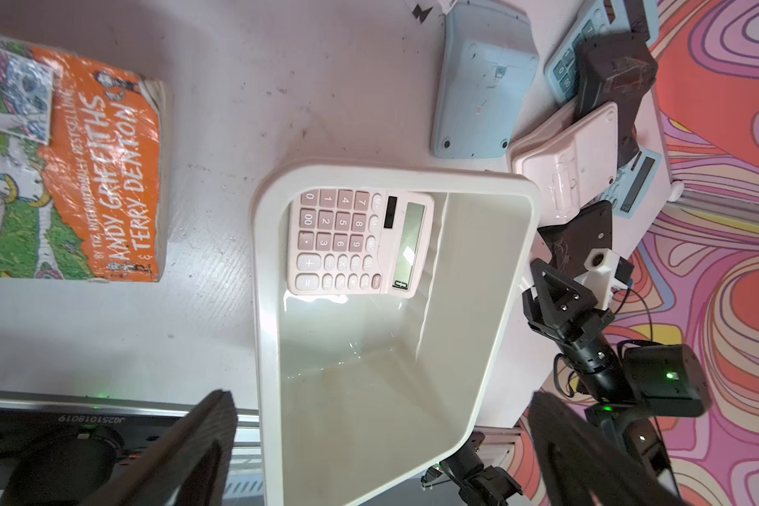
* **the orange book located at 79,152 along-axis offset from fingertips:** 101 millimeters.
* **fingertip line-up move for the orange book located at 79,152:** 177 millimeters to the left / 62 millimeters up.
